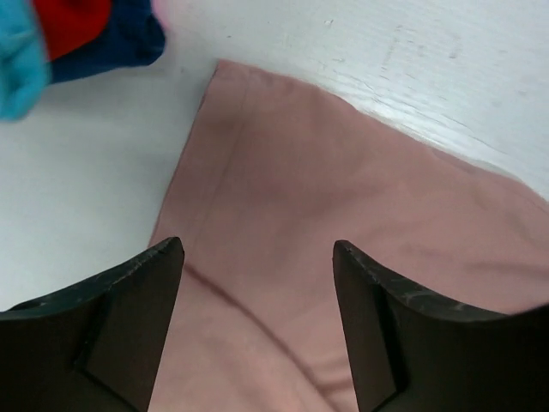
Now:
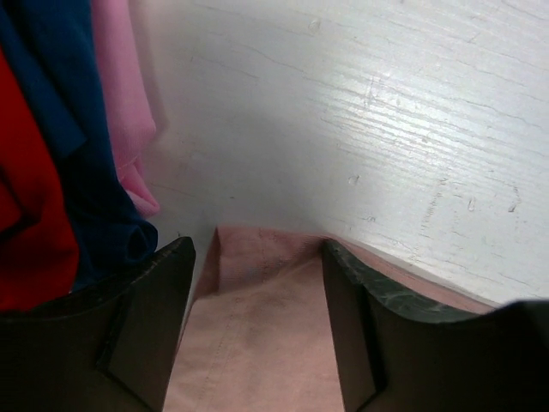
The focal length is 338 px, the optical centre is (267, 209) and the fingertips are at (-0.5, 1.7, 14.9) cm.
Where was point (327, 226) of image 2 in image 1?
[305, 64]
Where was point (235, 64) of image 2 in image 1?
out of view
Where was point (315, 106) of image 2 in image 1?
out of view
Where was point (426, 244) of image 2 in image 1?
[386, 85]
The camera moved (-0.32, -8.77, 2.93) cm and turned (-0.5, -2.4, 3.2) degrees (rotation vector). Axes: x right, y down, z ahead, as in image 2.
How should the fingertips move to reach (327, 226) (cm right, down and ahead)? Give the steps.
Match in image 1: (305, 64)
Lens distortion: small
With the camera's turn undone = (305, 64) rotated by (0.5, 2.4, -3.2) degrees = (311, 57)
Parallax in y = 57 − 226 = -169 px
Pixels from centre = 57 − 209 = -152 px
Depth = (focal length × move down − pixels from centre × move ahead) / parallax = (338 × (-8.77) − (-152) × 2.93) / (-169) = (-2964.26 − (-445.36)) / (-169) = -2518.9 / (-169) = 14.9 cm
Right of the camera = (x − centre x) × depth / focal length = (327 − 267) × 14.9 / 338 = 2.6 cm
Down from the camera = (y − centre y) × depth / focal length = (226 − 209) × 14.9 / 338 = 0.7 cm
Offset = (right, down, depth) − fingertips = (2.6, 0.7, 14.9) − (-0.5, 1.7, 14.9) = (3.1, -1.0, 0.0) cm
Between the fingers? maybe
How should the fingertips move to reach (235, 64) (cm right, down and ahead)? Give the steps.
Match in image 1: out of view, so can't triangulate
Depth by eye ≈ 13.2 cm
Right of the camera = (x − centre x) × depth / focal length = (235 − 267) × 13.2 / 338 = -1.2 cm
Down from the camera = (y − centre y) × depth / focal length = (64 − 209) × 13.2 / 338 = -5.7 cm
Offset = (right, down, depth) − fingertips = (-1.2, -5.7, 13.2) − (-0.5, 1.7, 14.9) = (-0.7, -7.4, -1.7) cm
Between the fingers? no
